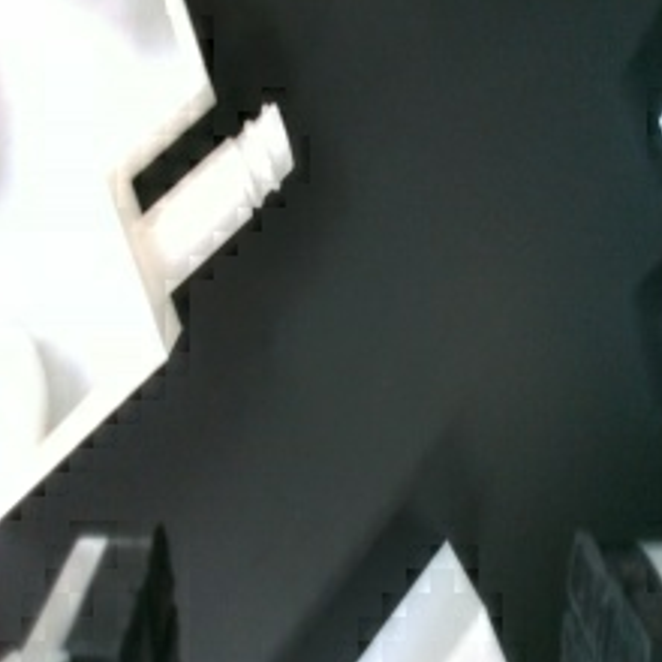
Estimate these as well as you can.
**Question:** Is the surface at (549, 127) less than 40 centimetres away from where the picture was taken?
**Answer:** yep

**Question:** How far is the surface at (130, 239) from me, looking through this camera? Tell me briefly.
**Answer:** It's about 13.0 centimetres away.

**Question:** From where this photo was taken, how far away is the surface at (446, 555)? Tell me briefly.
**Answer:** Estimated at 17.8 centimetres.

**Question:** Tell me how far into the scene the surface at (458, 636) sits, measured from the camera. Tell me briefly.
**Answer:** I'd estimate 15.6 centimetres.

